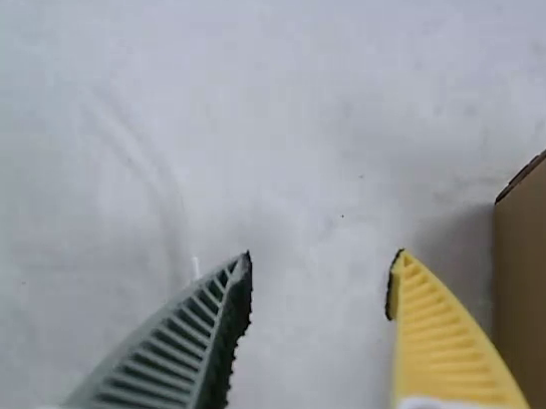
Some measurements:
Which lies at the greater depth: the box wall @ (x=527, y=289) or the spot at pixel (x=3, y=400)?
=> Farther: the spot at pixel (x=3, y=400)
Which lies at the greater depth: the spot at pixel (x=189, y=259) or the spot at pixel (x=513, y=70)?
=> Farther: the spot at pixel (x=513, y=70)
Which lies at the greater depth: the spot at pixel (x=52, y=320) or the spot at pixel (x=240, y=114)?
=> Farther: the spot at pixel (x=240, y=114)
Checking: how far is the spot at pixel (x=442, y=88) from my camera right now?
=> The depth is 8.8 in.
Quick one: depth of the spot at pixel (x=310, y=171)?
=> Approximately 8.2 in.
